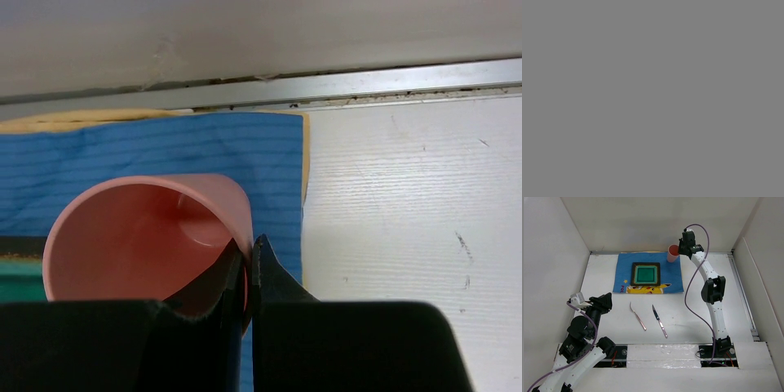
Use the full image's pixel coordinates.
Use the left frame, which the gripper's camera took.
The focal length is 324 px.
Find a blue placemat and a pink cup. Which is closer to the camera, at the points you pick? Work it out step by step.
Blue placemat: pixel (164, 147), depth ≈ 28.0 cm
Pink cup: pixel (140, 237), depth ≈ 17.2 cm
Compare the depths: 17.2 < 28.0
Closer: pink cup
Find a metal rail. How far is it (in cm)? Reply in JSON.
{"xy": [342, 82], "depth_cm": 28.2}
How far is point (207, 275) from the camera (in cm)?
9.4
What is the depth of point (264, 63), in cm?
27.7
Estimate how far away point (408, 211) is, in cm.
26.7
